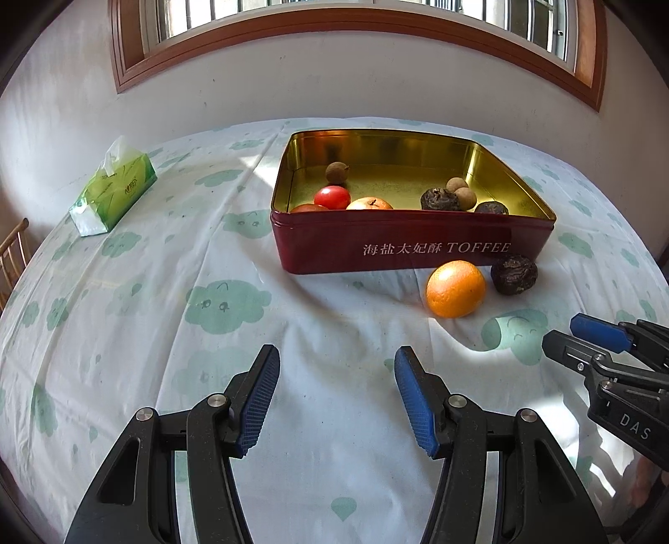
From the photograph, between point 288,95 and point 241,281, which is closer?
point 241,281

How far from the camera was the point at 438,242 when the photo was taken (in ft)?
0.554

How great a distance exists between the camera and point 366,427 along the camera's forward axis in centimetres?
11.7

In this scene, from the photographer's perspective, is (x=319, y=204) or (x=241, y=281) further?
(x=319, y=204)

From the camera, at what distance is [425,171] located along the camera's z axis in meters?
0.295

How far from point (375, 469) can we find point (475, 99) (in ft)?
2.518

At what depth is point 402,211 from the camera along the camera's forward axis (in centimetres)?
14.9

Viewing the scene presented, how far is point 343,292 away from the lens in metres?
0.174

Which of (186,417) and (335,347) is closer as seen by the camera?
(186,417)

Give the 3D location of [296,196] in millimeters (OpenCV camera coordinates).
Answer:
(-42, -91, 255)

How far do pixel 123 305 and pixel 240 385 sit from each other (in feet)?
0.561

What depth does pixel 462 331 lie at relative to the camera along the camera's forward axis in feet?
0.498

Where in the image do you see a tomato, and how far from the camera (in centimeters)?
[333,198], 20.2 centimeters

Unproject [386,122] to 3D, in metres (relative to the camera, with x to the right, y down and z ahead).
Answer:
(0.100, -0.323, 0.437)

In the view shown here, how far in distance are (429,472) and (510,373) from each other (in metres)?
0.082

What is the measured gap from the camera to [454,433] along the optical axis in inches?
2.45

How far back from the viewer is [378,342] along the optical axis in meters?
0.150

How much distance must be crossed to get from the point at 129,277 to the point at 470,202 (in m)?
0.341
